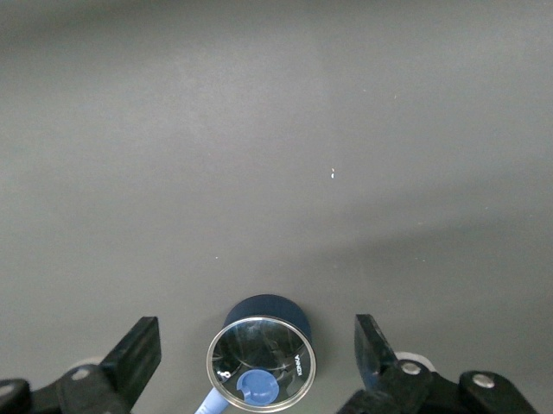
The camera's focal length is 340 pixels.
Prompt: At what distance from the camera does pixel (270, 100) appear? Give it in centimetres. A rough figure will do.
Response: approx. 52 centimetres

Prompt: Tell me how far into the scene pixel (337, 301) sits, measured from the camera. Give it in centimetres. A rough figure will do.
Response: approx. 58 centimetres

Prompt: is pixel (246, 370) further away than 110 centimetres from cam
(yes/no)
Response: no

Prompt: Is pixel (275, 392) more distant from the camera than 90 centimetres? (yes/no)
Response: no

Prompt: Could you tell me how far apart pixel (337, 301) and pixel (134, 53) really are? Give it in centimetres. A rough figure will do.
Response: approx. 52 centimetres

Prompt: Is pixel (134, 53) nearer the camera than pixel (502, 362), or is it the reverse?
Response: pixel (134, 53)

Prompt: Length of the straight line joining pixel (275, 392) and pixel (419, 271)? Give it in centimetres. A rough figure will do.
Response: approx. 30 centimetres

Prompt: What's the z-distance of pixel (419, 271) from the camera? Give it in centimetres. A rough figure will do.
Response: approx. 56 centimetres

